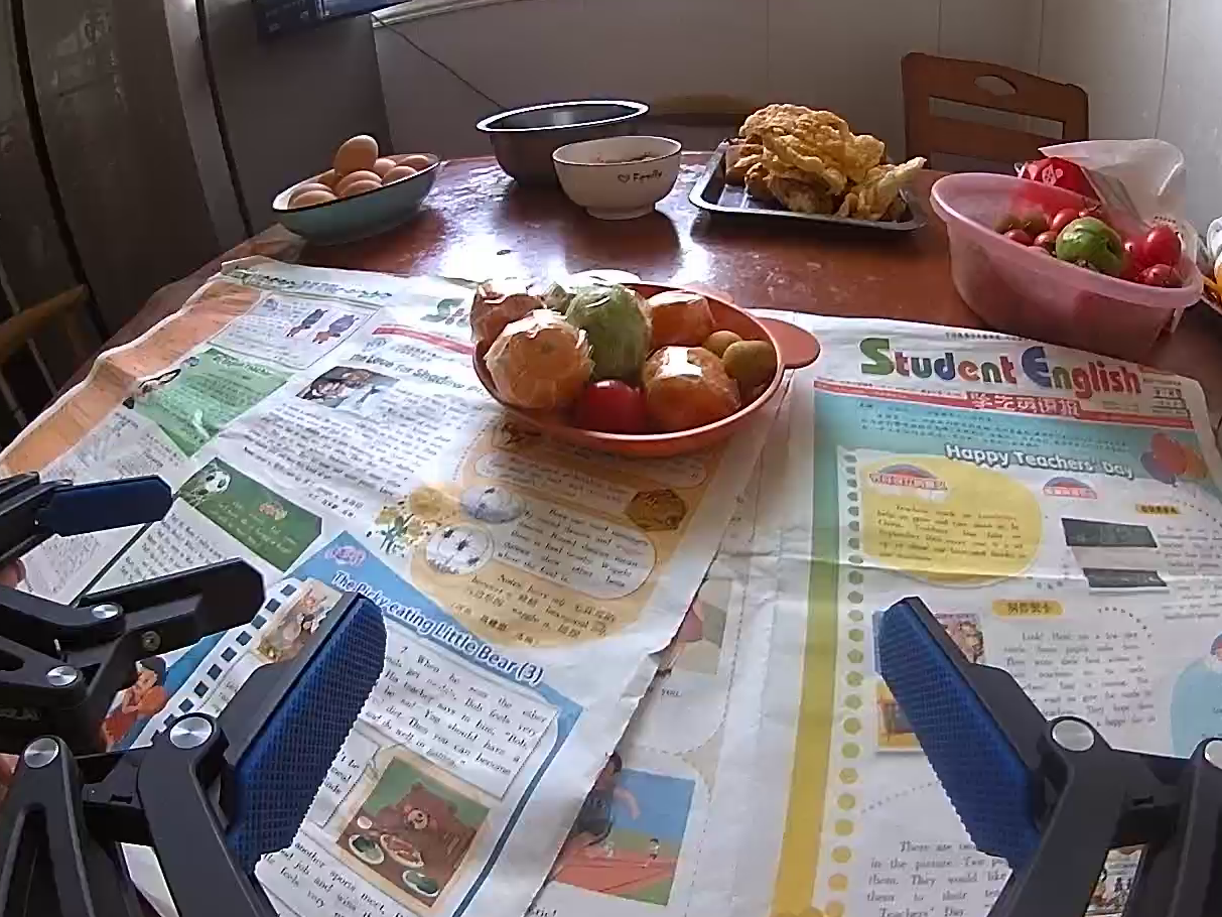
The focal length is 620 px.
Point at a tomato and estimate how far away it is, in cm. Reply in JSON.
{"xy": [611, 406], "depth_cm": 26.0}
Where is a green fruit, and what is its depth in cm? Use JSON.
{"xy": [611, 329], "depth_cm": 27.7}
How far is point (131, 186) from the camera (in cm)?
74.5
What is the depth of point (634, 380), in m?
0.279
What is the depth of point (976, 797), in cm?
6.7
